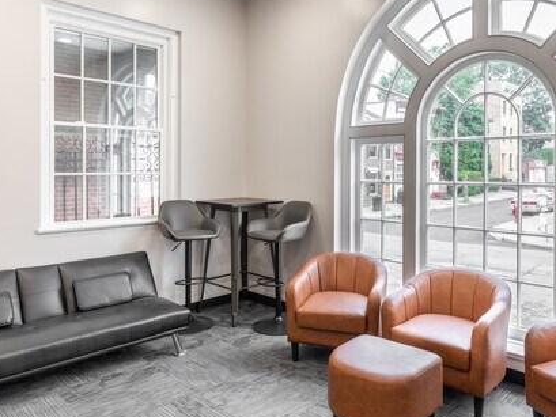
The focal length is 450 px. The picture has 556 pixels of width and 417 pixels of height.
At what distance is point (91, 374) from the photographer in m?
3.29

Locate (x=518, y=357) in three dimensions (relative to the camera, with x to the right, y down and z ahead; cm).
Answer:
(159, 98, 297)

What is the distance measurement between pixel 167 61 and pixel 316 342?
9.60 ft

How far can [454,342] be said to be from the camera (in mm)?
2641

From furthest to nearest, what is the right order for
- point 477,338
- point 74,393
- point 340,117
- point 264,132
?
point 264,132
point 340,117
point 74,393
point 477,338

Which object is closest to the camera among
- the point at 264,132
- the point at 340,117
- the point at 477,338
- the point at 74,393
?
the point at 477,338

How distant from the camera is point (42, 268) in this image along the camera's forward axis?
3.56 meters

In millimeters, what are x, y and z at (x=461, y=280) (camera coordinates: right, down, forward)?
(1271, 493, 3096)

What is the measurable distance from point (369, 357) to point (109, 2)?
3.53m

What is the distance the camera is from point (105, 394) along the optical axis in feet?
9.89

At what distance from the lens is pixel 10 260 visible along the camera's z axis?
352 centimetres

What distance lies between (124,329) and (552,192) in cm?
304

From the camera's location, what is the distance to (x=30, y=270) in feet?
11.5

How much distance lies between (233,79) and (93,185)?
1.83 metres

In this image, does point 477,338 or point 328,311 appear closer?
point 477,338

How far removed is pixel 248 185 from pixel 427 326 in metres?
2.68

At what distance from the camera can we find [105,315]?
3.37 meters

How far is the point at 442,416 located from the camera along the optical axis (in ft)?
8.72

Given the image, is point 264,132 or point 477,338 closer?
point 477,338

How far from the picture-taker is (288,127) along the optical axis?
4472 millimetres

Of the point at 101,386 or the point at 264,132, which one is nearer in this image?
the point at 101,386

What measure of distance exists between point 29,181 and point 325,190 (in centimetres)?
242

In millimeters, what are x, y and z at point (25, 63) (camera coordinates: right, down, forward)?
(-1917, -1113, 3472)
